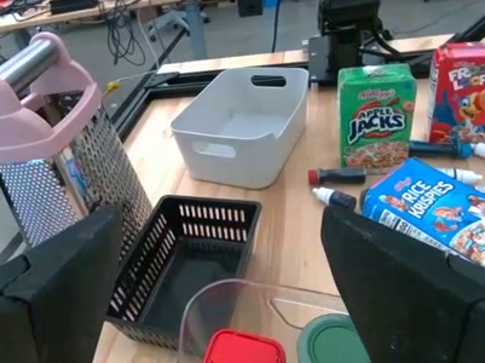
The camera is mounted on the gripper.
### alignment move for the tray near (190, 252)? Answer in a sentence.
Aiming the tool tip at the tray near (190, 252) without moving forward requires 0.010 meters left and 0.187 meters down.

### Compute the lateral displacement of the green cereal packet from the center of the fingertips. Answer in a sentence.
The lateral move that lines the hand up with the green cereal packet is 0.190 meters right.

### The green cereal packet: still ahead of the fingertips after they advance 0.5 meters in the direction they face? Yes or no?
No.

